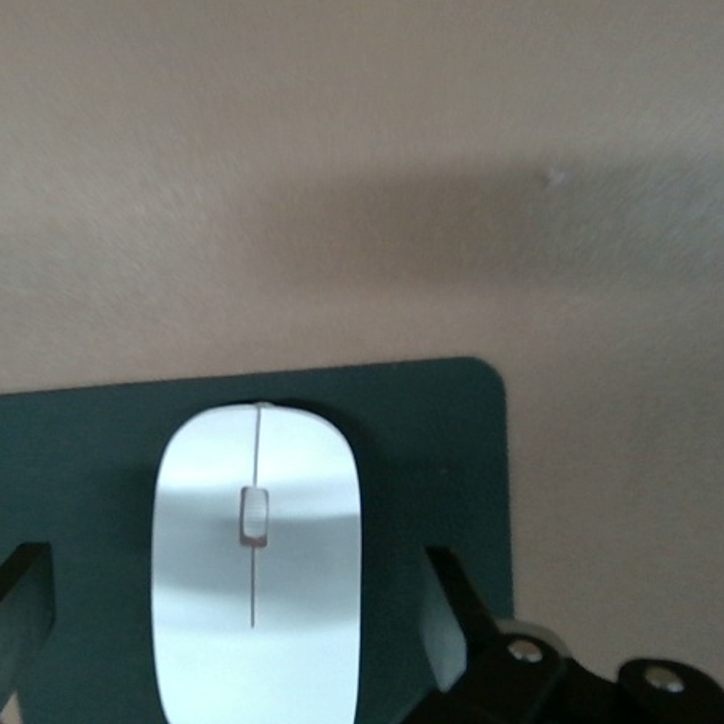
Operator: Is the white mouse at x=258, y=563 on the gripper's line, within 2 cm? Reply YES or NO.
Robot: YES
